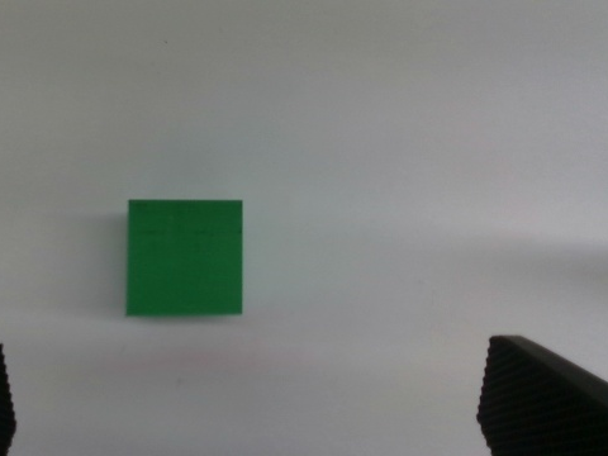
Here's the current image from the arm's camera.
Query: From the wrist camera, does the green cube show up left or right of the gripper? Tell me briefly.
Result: The green cube? left.
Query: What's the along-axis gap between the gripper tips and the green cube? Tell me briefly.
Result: Around 12.4 centimeters forward.
